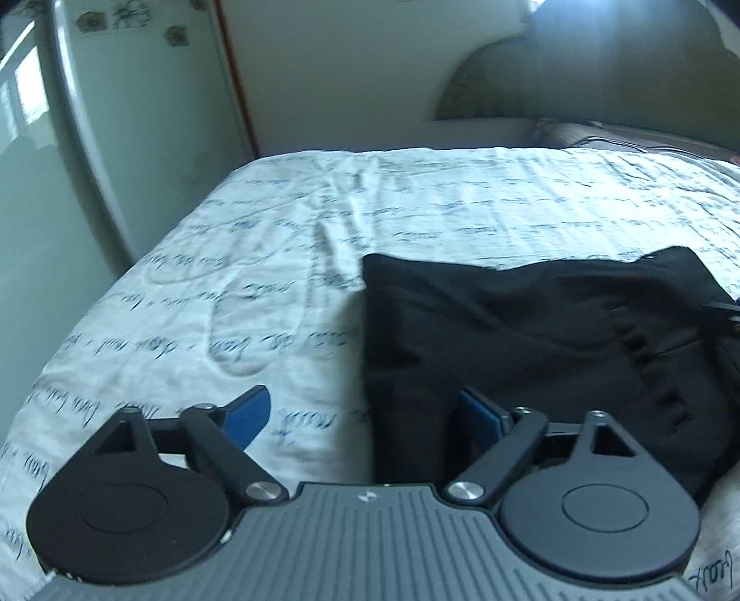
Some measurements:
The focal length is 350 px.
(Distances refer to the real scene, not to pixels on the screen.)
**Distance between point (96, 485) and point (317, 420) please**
around 14.4 cm

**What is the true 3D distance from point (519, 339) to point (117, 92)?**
around 103.7 cm

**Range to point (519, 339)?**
around 18.7 cm

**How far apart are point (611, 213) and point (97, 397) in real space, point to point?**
around 55.8 cm

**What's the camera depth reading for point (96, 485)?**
around 4.9 cm

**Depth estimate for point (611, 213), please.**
around 32.6 cm

